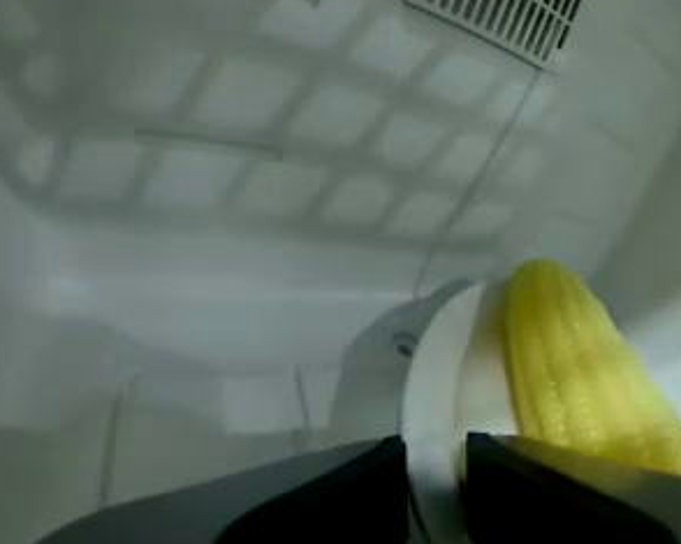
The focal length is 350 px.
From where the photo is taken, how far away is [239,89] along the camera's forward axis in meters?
0.125

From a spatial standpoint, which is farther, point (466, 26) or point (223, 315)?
point (223, 315)

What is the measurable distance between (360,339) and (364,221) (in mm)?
57

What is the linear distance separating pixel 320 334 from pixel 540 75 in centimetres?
16.8

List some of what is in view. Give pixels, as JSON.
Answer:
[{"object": "thin white plate", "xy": [438, 420]}]

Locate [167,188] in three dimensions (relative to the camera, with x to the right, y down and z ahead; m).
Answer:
(-0.070, -0.033, 0.139)

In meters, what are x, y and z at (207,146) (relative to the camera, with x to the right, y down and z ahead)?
(-0.053, -0.048, 0.134)

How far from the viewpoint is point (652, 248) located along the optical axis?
0.185 m

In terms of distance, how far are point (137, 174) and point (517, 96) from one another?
0.172 metres

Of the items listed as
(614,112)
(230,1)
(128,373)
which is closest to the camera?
(230,1)

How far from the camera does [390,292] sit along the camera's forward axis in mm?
194

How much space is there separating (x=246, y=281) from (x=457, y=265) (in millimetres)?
117

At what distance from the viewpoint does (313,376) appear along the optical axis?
147mm

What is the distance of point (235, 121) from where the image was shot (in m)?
0.131

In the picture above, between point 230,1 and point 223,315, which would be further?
point 223,315

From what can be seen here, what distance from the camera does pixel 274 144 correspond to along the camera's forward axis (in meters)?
0.140

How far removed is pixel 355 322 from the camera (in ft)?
0.580

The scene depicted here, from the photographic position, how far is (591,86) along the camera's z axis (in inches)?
5.69
